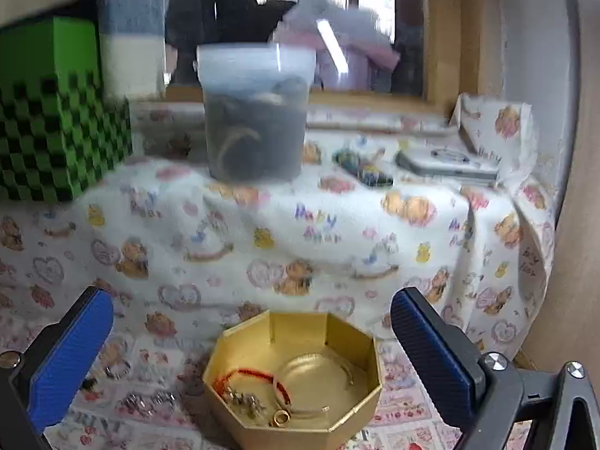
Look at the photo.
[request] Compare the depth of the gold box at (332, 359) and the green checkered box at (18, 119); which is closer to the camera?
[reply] That's the green checkered box.
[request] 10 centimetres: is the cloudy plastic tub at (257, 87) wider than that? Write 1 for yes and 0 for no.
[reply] 0
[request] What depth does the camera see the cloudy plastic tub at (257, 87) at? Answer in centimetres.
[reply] Looks like 22.6 centimetres.
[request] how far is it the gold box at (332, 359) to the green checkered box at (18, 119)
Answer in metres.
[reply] It comes to 0.312 metres.
